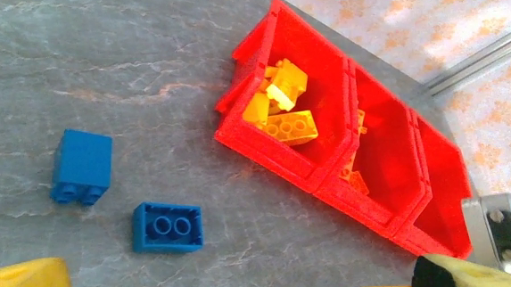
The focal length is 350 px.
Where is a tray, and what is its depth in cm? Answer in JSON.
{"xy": [266, 152], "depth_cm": 33.1}
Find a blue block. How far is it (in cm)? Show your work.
Pixel: (83, 166)
Edge pixels: (78, 203), (87, 132)
Size in the image = √((87 - 78)² + (203 - 132)²) = 72 px
Actual size ≈ 5.0 cm
Depth = focal length · actual size / size in the image = 350 · 5.0 / 72 = 24.3 cm
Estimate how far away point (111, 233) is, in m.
0.25
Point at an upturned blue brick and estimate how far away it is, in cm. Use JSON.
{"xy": [167, 227], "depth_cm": 25.7}
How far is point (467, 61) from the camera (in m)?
0.78
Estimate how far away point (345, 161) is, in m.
0.35
